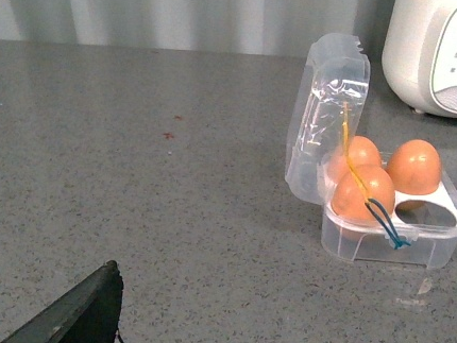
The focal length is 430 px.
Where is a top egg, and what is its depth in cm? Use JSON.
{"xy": [413, 166], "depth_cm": 31.0}
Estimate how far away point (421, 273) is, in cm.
29.0
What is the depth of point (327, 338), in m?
0.240
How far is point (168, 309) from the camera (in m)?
0.252
